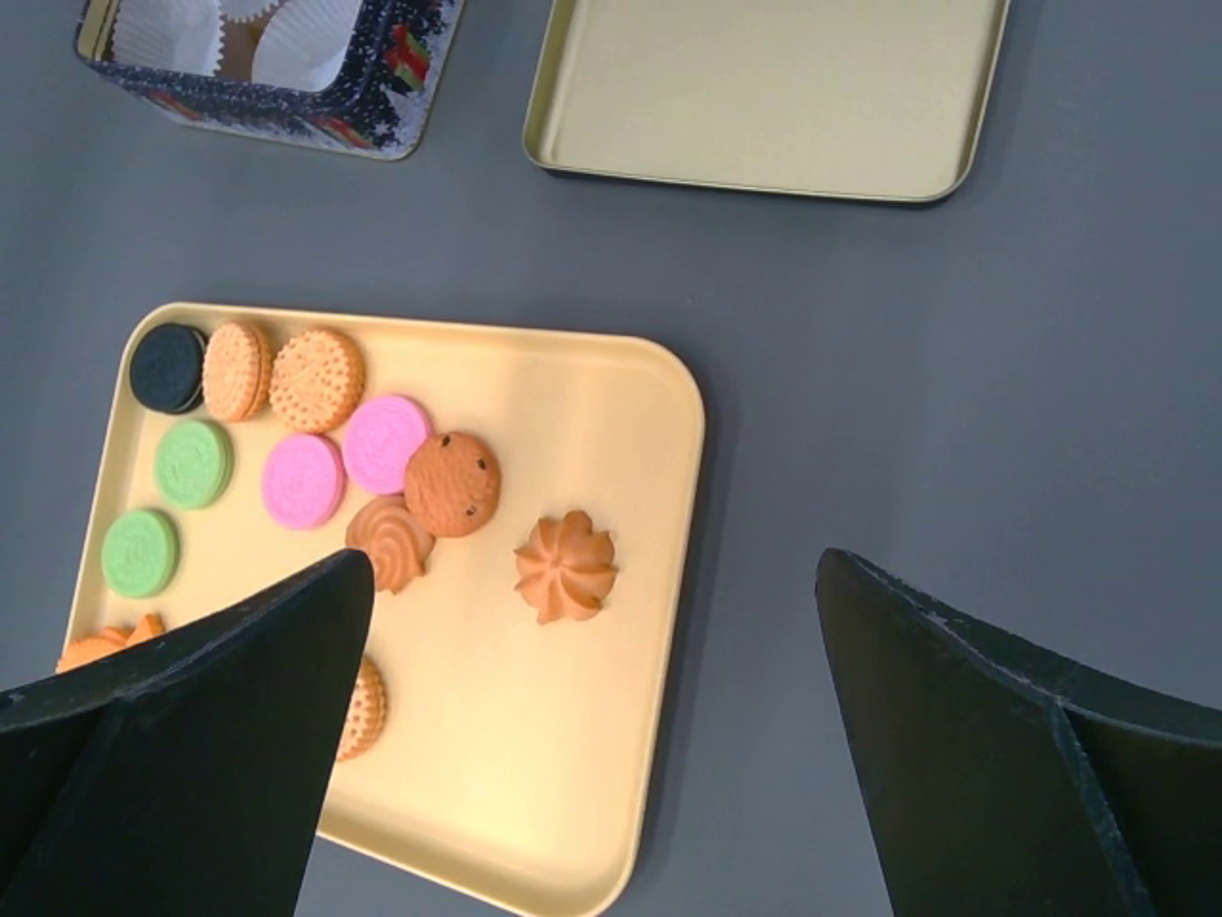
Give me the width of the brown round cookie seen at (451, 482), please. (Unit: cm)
Looks like 4.0 cm.
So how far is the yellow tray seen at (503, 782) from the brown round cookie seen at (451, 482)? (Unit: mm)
Close to 122 mm.
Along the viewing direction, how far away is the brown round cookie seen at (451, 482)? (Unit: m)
About 0.306 m.
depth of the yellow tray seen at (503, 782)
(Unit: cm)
About 29.7 cm from the camera.
